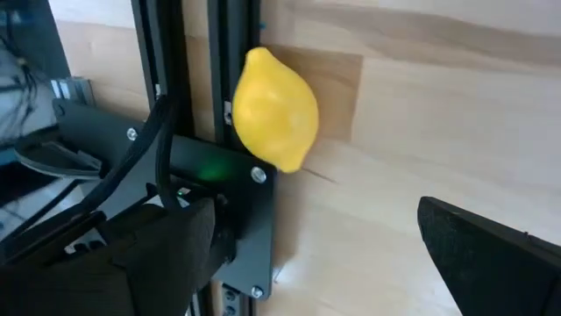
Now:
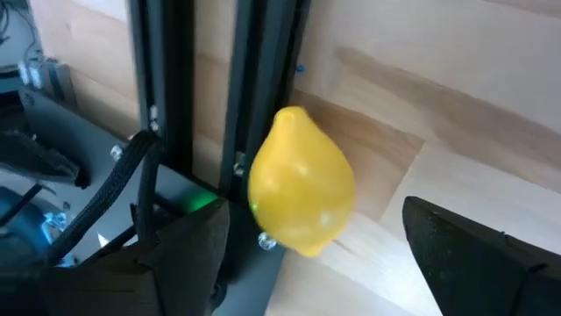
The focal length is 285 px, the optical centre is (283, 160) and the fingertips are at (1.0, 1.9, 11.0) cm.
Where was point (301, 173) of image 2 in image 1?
[272, 98]
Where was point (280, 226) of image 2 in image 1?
[265, 145]
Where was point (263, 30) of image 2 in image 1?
[227, 3]
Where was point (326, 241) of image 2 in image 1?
[303, 154]
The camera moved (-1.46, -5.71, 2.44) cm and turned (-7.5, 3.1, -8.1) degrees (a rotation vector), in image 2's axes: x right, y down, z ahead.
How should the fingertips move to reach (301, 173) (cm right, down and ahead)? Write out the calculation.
In image 1: (272, 98)
Lens distortion: small
Corrected for the turn = (272, 98) rotated by (7.5, -3.1, 8.1) degrees = (268, 55)
Parallax in y = 55 - 173 = -118 px
Pixels from centre = 55 - 160 = -105 px
Depth = (focal length · move down - pixels from centre · move ahead) / parallax = (285 · (-5.71) - (-105) · 2.44) / (-118) = (-1627.35 - (-256.2)) / (-118) = -1371.15 / (-118) = 11.6 cm
Right of the camera = (x - centre x) · depth / focal length = (301 - 283) · 11.6 / 285 = 0.7 cm
Down from the camera = (y - centre y) · depth / focal length = (173 - 160) · 11.6 / 285 = 0.5 cm
From the fingertips = (right, down, depth) - fingertips = (0.7, 0.5, 11.6) - (1.0, 1.9, 11.0) = (-0.3, -1.4, 0.6) cm
Would the fingertips close on that exact spot? maybe
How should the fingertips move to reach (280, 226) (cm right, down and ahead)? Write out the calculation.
In image 1: (265, 145)
Lens distortion: small
Corrected for the turn = (265, 145) rotated by (7.5, -3.1, 8.1) degrees = (254, 104)
Parallax in y = 104 - 226 = -122 px
Pixels from centre = 104 - 160 = -56 px
Depth = (focal length · move down - pixels from centre · move ahead) / parallax = (285 · (-5.71) - (-56) · 2.44) / (-122) = (-1627.35 - (-136.64)) / (-122) = -1490.71 / (-122) = 12.2 cm
Right of the camera = (x - centre x) · depth / focal length = (280 - 283) · 12.2 / 285 = -0.1 cm
Down from the camera = (y - centre y) · depth / focal length = (226 - 160) · 12.2 / 285 = 2.8 cm
From the fingertips = (right, down, depth) - fingertips = (-0.1, 2.8, 12.2) - (1.0, 1.9, 11.0) = (-1.1, 0.9, 1.2) cm
Would the fingertips close on that exact spot? maybe
